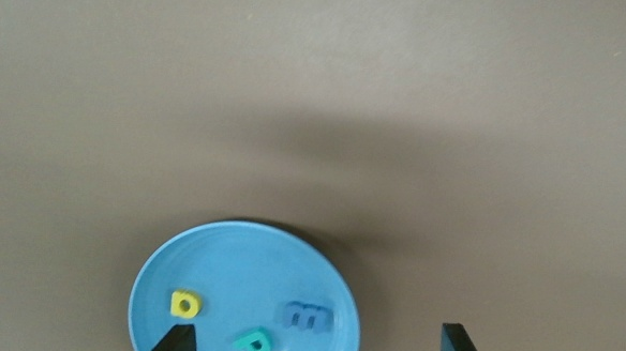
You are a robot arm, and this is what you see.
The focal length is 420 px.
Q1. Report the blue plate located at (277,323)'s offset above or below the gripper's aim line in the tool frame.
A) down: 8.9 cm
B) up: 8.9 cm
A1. A)

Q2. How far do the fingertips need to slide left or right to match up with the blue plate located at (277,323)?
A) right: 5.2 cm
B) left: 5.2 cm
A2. B)

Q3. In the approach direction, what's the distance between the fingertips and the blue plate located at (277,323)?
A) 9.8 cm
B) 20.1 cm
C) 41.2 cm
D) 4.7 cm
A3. B)

